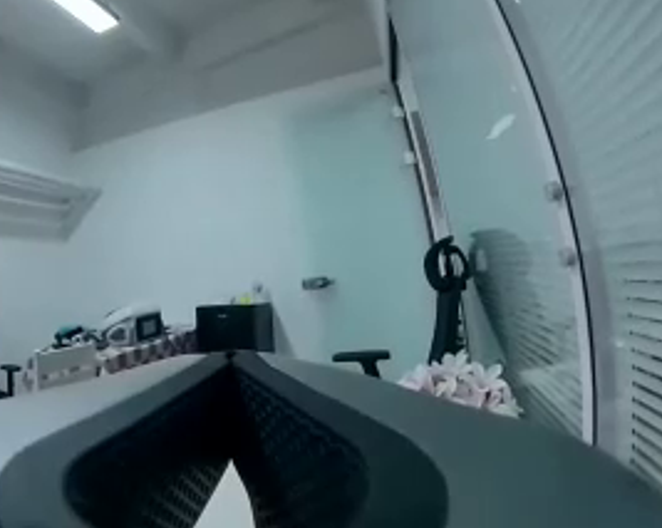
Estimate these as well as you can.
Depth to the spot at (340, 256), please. Around 2.74 m
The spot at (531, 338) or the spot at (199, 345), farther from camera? The spot at (199, 345)
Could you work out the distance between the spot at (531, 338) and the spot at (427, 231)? Around 1.82 m
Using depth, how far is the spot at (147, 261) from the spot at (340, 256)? Around 1.66 m
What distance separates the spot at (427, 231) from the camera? Around 2.64 m
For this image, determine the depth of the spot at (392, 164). Around 2.67 m
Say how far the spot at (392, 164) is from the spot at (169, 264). Around 1.97 m
